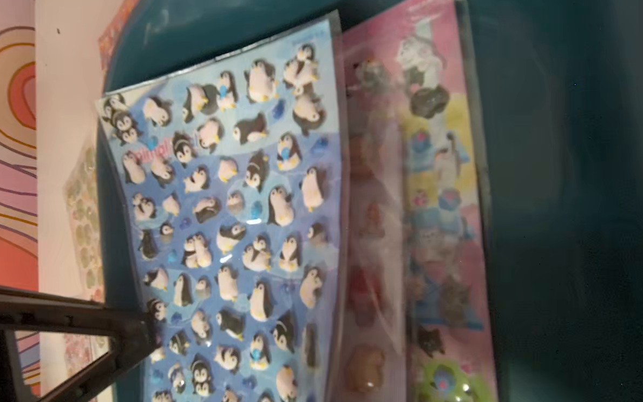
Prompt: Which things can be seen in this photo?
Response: Sticker sheets, a dark teal surface, part of a dark gripper, a colourful curved pattern

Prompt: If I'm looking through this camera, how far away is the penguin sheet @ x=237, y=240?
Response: Approximately 120 mm.

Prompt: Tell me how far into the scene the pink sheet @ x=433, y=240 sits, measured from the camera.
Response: Approximately 118 mm.

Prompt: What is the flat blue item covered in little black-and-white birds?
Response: A sheet of penguin stickers

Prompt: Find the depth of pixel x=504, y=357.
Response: Approximately 110 mm.

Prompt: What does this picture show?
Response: Puffy animal sticker sheets, the front one covered in penguins, lie overlapping on a dark teal surface, with a dark gripper part at the lower left.

